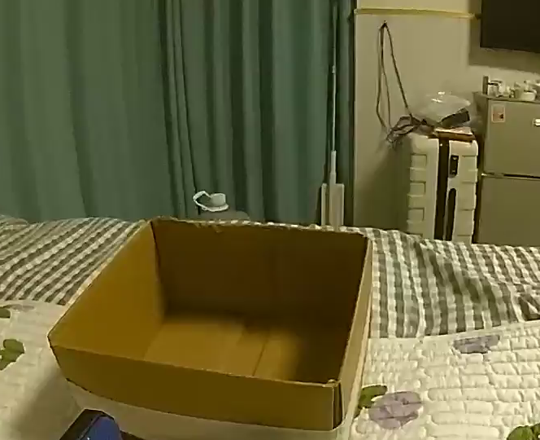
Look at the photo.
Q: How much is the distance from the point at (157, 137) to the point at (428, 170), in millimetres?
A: 1302 millimetres
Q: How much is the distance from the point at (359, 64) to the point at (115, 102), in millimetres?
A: 1074 millimetres
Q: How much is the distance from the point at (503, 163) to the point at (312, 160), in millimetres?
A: 929 millimetres
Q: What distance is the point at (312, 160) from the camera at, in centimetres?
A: 238.4 centimetres
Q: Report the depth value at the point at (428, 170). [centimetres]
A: 179.6 centimetres
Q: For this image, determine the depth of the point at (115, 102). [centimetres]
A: 196.7 centimetres
